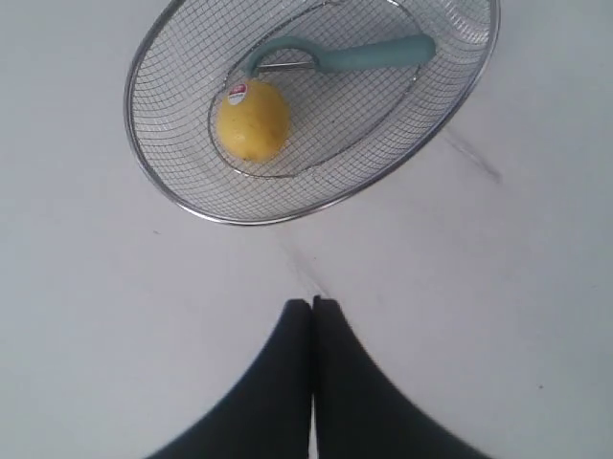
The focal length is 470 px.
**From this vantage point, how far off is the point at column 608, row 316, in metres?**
0.384

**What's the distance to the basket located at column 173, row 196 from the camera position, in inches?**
14.5

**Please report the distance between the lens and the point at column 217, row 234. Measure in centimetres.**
41.3

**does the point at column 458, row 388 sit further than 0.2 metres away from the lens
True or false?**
True

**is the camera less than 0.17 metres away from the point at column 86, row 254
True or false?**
False

